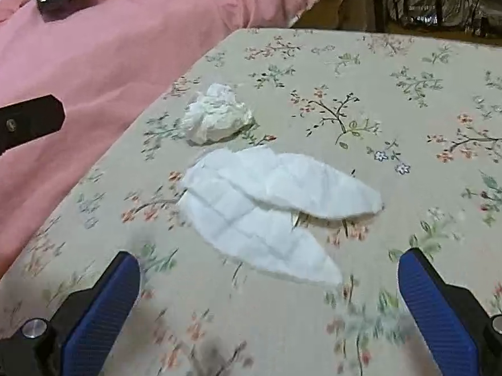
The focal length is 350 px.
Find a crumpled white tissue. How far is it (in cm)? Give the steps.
Pixel: (216, 120)
Endpoints: (189, 141), (237, 100)
Size in pixels = sqrt((237 - 189)^2 + (141 - 100)^2) = 63 px
Physical size: about 4.8 cm
Depth = focal length * physical size / size in pixels = 350 * 4.8 / 63 = 26.7 cm
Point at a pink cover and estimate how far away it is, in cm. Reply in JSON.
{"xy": [97, 47], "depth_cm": 34.4}
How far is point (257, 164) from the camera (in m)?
0.224
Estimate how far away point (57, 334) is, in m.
0.070
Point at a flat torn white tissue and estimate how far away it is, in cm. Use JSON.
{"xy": [274, 206], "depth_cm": 20.5}
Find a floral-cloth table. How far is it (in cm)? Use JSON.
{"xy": [496, 148], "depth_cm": 19.9}
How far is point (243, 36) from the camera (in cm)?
38.2
